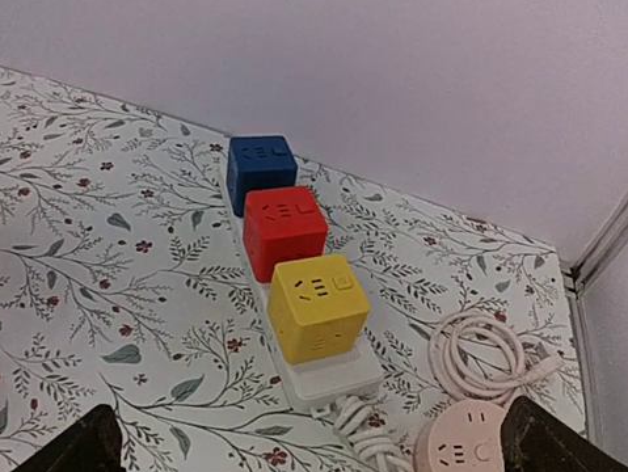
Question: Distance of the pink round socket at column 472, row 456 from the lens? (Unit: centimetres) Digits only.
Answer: 31.6

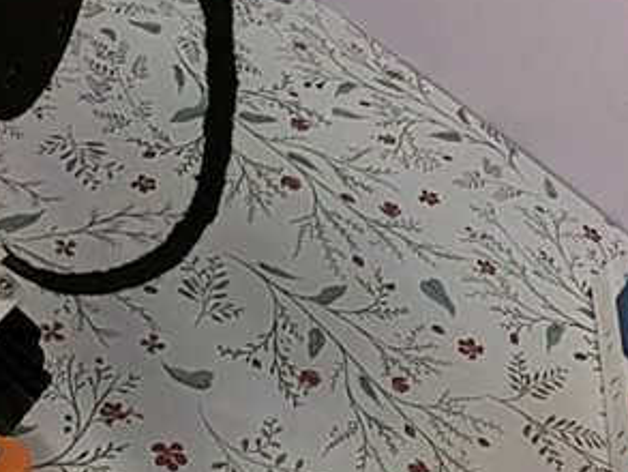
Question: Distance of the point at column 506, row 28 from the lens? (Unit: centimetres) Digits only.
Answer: 60.5

